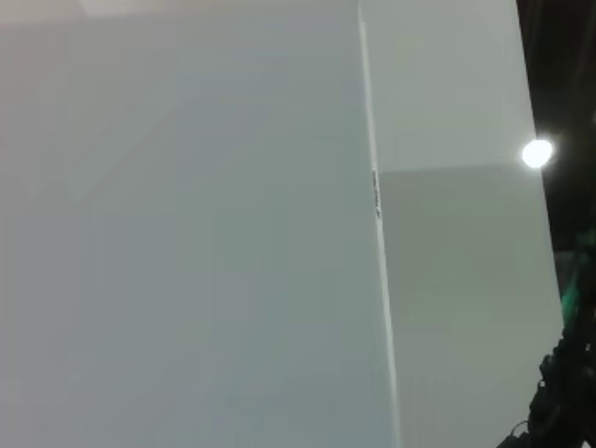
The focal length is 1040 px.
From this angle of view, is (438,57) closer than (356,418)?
No

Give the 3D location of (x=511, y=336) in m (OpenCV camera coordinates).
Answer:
(0.413, 0.216, 1.982)

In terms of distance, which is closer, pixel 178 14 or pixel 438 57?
pixel 178 14

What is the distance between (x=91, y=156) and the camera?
3.226 feet

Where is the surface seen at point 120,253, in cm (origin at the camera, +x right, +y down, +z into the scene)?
(-15.6, 2.7, 93.9)

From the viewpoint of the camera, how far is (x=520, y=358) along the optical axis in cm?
195.8

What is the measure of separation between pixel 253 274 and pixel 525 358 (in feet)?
3.81

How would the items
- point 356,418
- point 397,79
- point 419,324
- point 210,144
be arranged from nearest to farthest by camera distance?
point 356,418 < point 210,144 < point 419,324 < point 397,79

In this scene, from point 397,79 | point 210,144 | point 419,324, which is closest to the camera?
point 210,144

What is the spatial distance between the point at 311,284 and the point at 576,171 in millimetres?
5112

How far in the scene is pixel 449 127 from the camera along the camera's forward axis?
221.0cm

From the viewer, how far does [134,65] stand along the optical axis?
1.02 metres

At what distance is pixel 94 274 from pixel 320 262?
19.8 centimetres

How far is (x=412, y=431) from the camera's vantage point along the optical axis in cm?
191.7

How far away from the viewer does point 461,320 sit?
2007mm

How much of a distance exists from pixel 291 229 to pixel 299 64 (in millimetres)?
172

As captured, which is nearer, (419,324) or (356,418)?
(356,418)

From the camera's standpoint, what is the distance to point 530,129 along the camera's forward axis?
2.19 metres

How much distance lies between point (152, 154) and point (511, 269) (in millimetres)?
1215

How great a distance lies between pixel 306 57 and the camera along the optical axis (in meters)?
1.01

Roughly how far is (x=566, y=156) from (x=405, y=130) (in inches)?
144.82

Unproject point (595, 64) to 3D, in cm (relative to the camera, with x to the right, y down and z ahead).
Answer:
(144.2, -77.7, 504.1)

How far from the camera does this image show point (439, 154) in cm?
218.2
